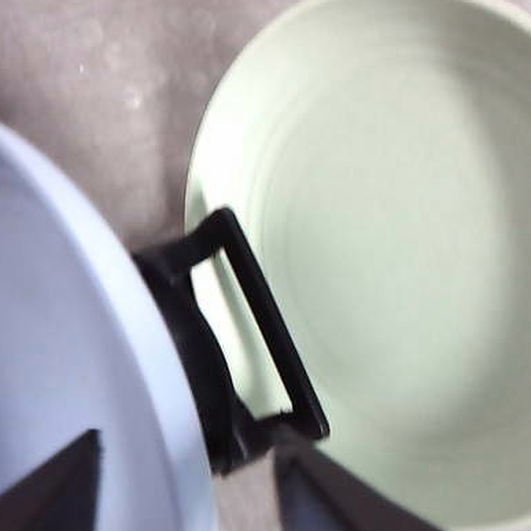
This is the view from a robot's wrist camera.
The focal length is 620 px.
Were the pale green plate at pixel (x=397, y=254) exchanged with an item placed at the very middle of the picture, in which direction, right or left, would the item be carried? Answer: right
Is a right pan the correct fix for the blue plate at pixel (x=0, y=364) being off-centre? Answer: no
If you were aiming the camera, would you swing it right or left to put the pale green plate at pixel (x=397, y=254) dead centre? Answer: right
